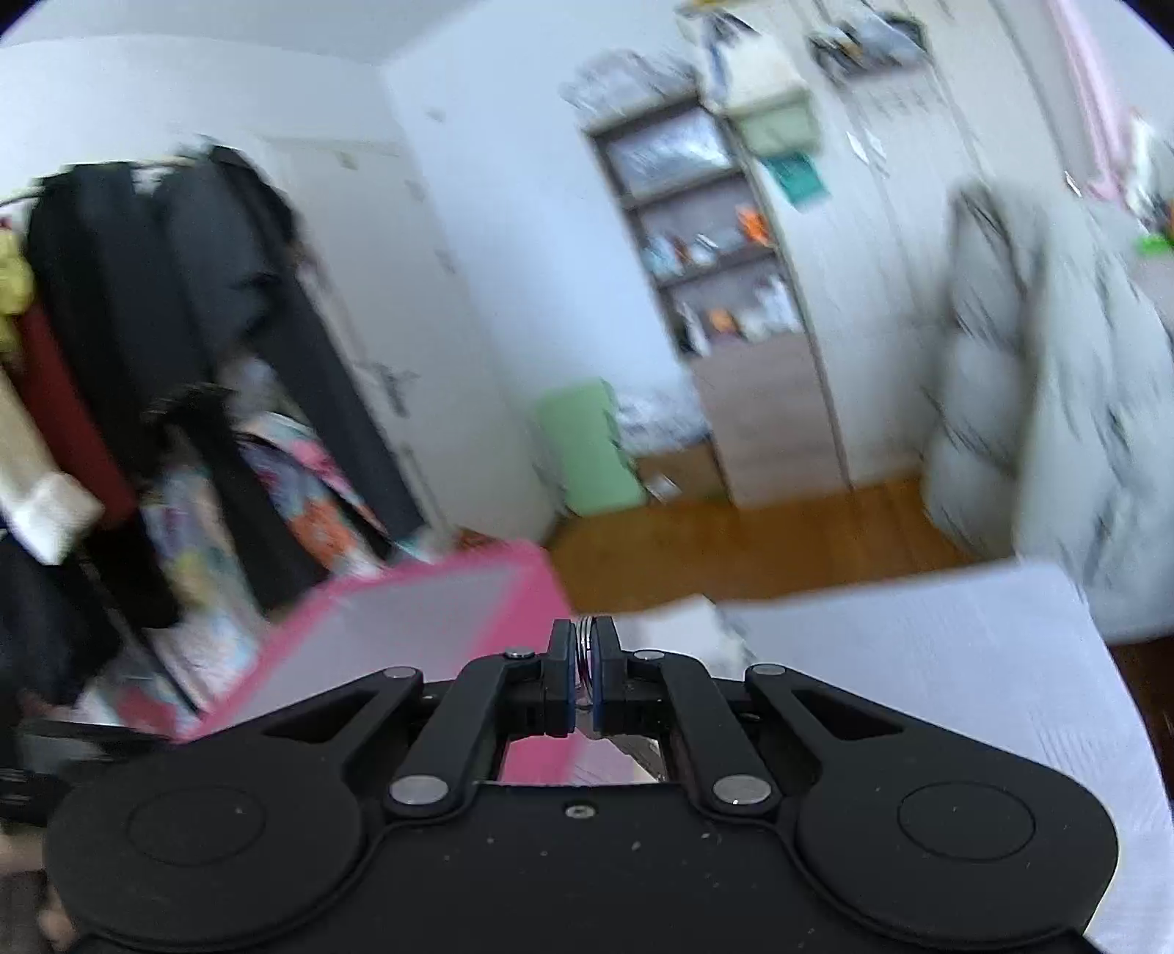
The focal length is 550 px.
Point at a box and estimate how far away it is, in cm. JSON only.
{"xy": [679, 475], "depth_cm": 219.6}
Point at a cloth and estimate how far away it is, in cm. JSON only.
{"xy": [230, 230], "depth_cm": 77.7}
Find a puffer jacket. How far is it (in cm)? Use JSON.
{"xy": [1049, 455], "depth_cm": 45.1}
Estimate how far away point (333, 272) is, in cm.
157.9
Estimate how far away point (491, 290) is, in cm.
224.6
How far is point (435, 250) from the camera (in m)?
2.116
